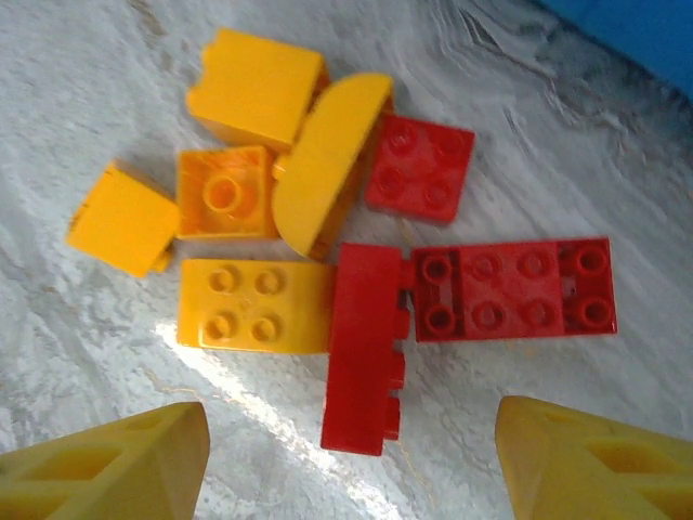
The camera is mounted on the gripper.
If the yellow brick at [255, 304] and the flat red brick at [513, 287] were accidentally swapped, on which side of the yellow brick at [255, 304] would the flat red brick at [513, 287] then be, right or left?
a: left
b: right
a
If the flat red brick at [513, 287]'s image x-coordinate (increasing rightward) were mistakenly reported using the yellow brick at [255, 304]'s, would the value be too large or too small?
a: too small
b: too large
a
